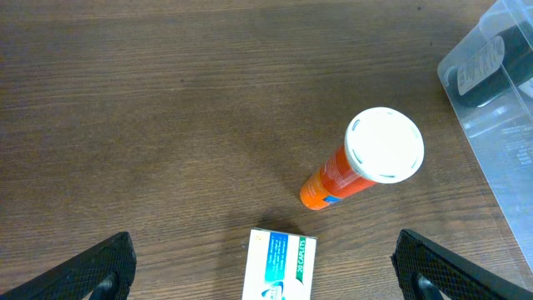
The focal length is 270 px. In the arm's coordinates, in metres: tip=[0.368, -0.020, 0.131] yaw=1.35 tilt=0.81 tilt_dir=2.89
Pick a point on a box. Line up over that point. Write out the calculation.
Box: at (281, 262)
Where the gripper would land: (260, 249)
Error right in the image ≈ 0.017 m
Error up in the image ≈ -0.010 m
Image right, in the arm's axes = (cos(yaw), sin(yaw)) = (cos(1.35), sin(1.35)) = (0.219, 0.976)
Image up, in the arm's axes = (-sin(yaw), cos(yaw)) = (-0.976, 0.219)
Move = error right * image right + error up * image up = 0.017 * (0.219, 0.976) + (-0.010) * (-0.976, 0.219) = (0.013, 0.014) m
Target = tip + move = (0.368, -0.020) + (0.013, 0.014) = (0.381, -0.006) m
Distance to move = sqrt(0.013^2 + 0.014^2) = 0.019 m
Lined up already (within 0.02 m)? 0.019 < 0.02, so yes
